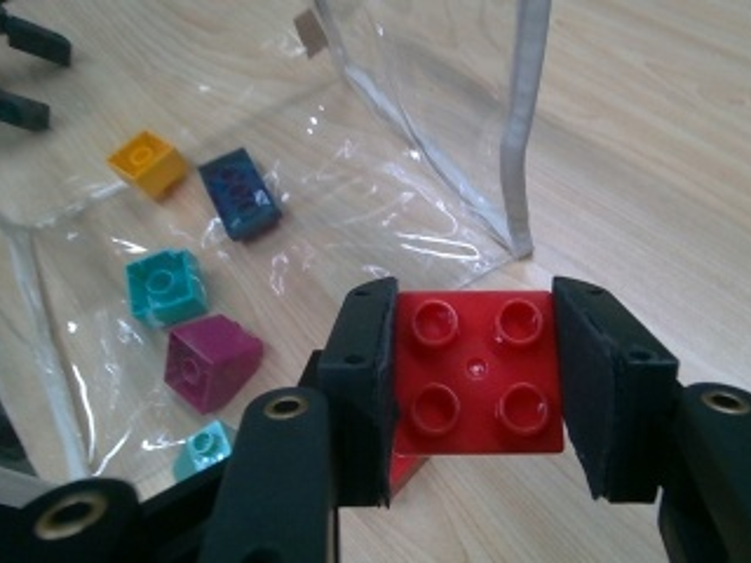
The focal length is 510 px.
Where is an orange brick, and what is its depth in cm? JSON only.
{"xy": [146, 163], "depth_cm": 30.4}
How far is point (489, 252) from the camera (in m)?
0.274
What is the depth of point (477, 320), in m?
0.105
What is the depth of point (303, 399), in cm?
7.1
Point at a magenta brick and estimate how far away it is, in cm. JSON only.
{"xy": [210, 360], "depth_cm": 22.5}
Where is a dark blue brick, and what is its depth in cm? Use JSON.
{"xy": [240, 195], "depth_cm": 29.7}
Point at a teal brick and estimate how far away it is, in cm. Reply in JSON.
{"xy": [165, 287], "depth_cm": 26.7}
